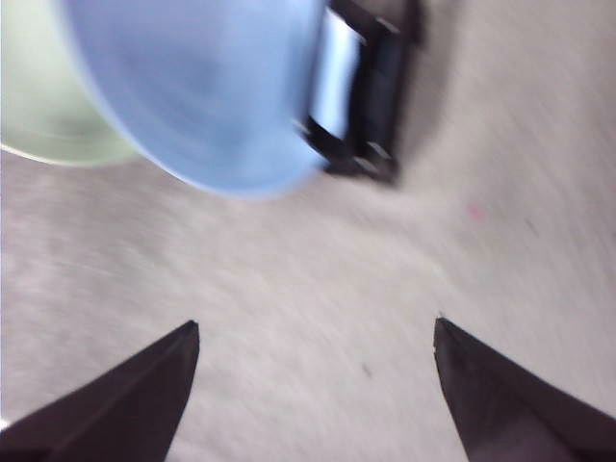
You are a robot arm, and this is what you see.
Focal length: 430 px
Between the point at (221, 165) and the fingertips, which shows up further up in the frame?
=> the point at (221, 165)
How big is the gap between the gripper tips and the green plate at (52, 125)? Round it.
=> 28 cm
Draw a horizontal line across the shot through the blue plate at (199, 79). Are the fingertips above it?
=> no
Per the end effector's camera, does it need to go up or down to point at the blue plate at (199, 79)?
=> up
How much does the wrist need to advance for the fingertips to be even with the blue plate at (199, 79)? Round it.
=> 20 cm
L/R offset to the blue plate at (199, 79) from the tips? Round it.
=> 8 cm left
